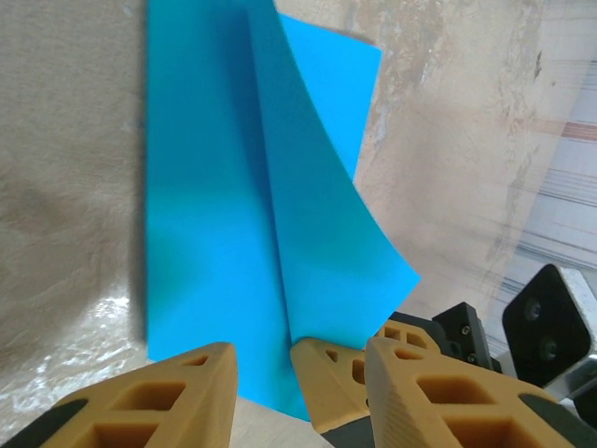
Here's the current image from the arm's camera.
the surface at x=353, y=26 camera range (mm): 133
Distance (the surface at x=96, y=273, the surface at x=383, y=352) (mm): 73
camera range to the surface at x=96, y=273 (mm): 92
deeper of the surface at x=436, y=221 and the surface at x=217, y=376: surface at x=436, y=221
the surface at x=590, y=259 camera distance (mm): 598
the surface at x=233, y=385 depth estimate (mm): 90
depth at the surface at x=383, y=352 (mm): 80
